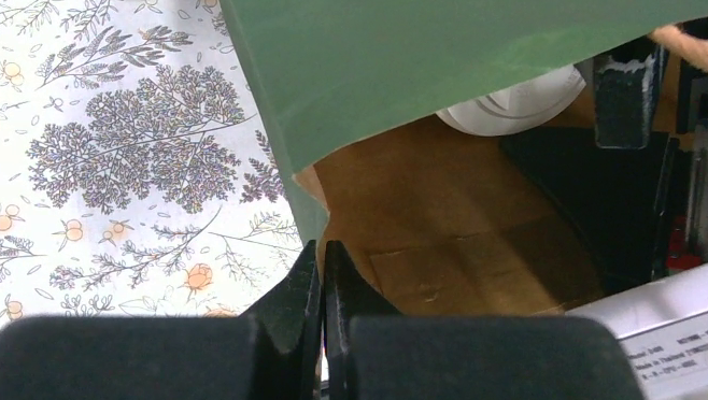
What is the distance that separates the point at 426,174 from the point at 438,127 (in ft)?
0.12

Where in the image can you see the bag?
(479, 10)

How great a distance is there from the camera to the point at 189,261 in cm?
33.7

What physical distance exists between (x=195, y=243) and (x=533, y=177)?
236mm

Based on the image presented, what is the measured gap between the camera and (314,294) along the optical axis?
0.10 meters

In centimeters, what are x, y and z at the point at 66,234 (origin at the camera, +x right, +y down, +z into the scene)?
(-20.5, 2.5, 32.0)

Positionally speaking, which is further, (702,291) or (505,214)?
(505,214)

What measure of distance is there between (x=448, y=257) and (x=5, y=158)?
0.30 metres

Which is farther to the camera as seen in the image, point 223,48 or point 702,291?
point 223,48

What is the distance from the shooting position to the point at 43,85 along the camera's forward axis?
30.9 centimetres

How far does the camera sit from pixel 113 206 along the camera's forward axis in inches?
12.75

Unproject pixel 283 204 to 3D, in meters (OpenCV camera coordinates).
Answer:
(-0.053, 0.003, 0.346)

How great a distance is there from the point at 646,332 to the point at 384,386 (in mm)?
86

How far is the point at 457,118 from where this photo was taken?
9.29 inches

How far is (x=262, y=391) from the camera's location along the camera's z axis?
0.04m

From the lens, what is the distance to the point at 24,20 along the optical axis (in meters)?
0.30

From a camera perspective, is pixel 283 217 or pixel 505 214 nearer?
pixel 505 214

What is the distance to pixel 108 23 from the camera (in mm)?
314
